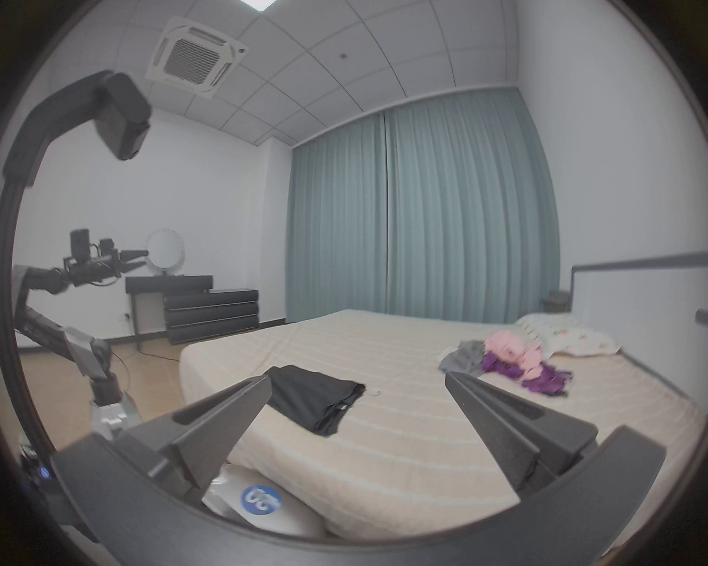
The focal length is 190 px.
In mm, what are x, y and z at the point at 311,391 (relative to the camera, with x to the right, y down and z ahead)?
(-126, 318, 511)

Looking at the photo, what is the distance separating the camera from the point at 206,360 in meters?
0.62

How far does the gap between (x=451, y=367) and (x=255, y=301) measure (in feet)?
8.33

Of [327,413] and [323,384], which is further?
[323,384]

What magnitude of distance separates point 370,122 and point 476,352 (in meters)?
2.74

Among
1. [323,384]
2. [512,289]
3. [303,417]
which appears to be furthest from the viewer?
[512,289]

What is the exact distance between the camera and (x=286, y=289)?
9.344 feet

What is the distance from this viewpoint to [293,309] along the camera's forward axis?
277.2 centimetres

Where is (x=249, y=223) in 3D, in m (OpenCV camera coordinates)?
(-1.563, -0.904, 2.589)

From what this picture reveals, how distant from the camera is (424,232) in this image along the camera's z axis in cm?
179.4

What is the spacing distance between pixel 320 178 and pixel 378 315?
2.03 m

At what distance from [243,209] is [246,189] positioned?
0.33 m

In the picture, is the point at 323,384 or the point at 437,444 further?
the point at 323,384

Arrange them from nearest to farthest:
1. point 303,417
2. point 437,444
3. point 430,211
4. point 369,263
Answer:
1. point 437,444
2. point 303,417
3. point 430,211
4. point 369,263

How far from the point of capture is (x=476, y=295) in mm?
1571

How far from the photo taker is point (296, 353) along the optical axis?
0.80 metres

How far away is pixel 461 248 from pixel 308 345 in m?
1.55

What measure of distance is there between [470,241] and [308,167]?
2.44 metres

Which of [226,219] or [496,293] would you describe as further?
[226,219]

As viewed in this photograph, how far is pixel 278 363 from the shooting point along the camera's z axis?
68.9cm

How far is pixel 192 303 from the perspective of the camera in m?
1.77

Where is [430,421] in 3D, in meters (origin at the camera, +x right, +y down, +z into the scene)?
(0.190, 0.341, 0.391)

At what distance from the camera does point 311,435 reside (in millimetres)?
352
